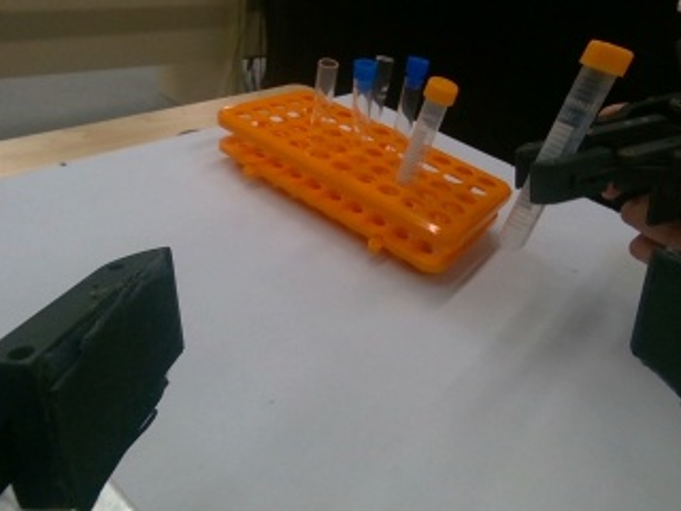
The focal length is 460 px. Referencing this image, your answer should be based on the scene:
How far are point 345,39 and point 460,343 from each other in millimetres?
1229

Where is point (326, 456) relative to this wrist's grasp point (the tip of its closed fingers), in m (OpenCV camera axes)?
(-0.021, 0.097, 0.116)

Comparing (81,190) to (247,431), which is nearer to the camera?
(247,431)

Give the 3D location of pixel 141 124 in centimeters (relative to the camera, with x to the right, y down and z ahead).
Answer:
(-21.8, -14.4, 51.6)

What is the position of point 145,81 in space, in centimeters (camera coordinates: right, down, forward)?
(-84.9, -76.0, 204.6)

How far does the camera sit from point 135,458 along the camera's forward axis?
0.21 metres

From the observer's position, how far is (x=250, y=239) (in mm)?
352

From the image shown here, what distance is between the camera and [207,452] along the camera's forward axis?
0.719 ft

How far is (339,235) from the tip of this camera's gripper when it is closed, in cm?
26.5

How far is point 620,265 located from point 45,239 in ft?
1.53

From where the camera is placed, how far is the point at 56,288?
0.28m

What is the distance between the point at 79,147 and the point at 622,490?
1.671 feet

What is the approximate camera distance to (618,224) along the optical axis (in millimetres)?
474

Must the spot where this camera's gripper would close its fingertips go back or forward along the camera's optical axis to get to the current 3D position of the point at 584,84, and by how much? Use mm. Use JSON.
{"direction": "forward", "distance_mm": 104}

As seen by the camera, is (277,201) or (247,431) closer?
(247,431)

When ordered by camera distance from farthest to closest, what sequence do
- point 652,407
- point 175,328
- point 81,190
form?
point 81,190 → point 652,407 → point 175,328

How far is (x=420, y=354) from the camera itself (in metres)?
0.29

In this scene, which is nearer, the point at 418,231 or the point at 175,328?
the point at 175,328

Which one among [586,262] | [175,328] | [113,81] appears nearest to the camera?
[175,328]

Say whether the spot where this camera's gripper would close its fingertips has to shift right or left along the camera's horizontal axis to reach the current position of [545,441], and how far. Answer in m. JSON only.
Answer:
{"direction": "right", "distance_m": 0.101}

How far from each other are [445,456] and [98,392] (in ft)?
0.69

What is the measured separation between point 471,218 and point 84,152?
1.205ft

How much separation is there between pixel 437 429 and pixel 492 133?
1020 millimetres

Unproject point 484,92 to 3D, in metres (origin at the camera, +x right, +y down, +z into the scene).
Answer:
(0.350, -0.396, 1.107)

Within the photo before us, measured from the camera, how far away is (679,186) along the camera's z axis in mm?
227

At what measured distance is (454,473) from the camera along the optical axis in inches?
9.05

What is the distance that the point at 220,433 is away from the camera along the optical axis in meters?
0.23
